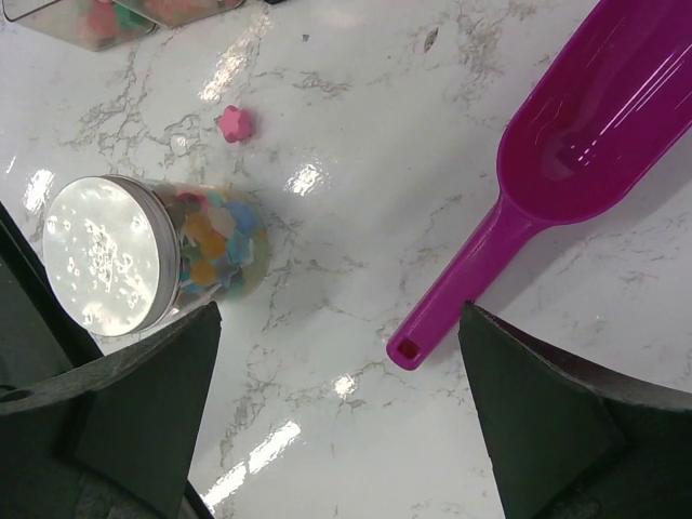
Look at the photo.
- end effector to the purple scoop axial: 0.088 meters
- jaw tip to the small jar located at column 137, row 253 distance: 0.117 meters
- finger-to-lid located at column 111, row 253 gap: 0.135 meters
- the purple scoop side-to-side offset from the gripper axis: right: 0.119 meters
